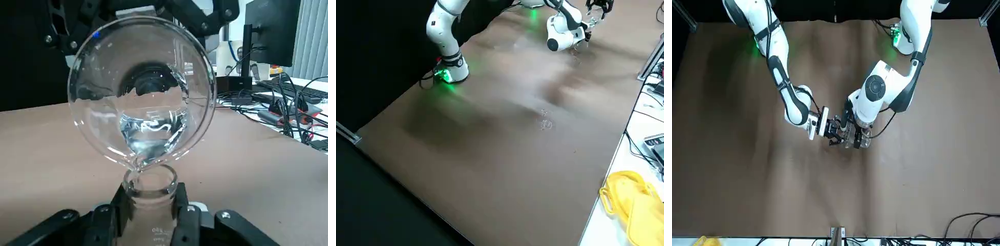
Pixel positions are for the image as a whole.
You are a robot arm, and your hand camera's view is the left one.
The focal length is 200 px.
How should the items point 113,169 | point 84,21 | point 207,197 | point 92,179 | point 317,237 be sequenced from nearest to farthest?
point 84,21 < point 317,237 < point 207,197 < point 92,179 < point 113,169

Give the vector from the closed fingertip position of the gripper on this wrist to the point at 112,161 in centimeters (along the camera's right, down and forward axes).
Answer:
(-11.9, 3.8, 32.8)

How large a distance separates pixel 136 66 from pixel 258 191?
1.028ft

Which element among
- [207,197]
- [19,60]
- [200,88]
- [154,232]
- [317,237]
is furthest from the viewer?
[19,60]

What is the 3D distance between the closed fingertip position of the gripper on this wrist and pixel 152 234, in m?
0.033

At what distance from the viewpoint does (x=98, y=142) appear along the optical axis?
143 millimetres

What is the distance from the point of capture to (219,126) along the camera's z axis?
0.639m

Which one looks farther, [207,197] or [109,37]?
[207,197]

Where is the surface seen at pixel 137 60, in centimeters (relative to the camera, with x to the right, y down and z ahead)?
(-2.1, -4.9, 15.4)

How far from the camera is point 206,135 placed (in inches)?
22.96

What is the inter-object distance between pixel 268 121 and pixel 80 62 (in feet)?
2.067

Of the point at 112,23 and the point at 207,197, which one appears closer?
the point at 112,23

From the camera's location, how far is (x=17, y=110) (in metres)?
1.082

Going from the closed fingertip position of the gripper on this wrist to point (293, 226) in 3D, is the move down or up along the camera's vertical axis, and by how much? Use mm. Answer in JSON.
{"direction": "down", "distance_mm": 90}

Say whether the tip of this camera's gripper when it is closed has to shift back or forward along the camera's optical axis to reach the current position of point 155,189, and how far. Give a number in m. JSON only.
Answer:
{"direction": "back", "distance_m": 0.019}

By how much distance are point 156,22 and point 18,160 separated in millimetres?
573

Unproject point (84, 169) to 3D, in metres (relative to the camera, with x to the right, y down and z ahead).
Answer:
(-0.187, 0.107, 0.459)

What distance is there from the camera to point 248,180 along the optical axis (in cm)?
37.6

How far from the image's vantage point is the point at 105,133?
0.479ft

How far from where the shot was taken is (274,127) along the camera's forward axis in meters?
0.594

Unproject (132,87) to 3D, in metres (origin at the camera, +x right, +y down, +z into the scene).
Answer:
(-0.025, -0.028, 0.154)

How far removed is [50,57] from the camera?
106.9 cm

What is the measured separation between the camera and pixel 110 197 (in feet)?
1.190

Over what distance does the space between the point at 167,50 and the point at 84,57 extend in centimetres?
6.2

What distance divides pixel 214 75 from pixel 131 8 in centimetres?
10.1

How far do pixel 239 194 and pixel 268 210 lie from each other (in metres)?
0.050

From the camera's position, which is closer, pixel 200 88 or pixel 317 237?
pixel 200 88
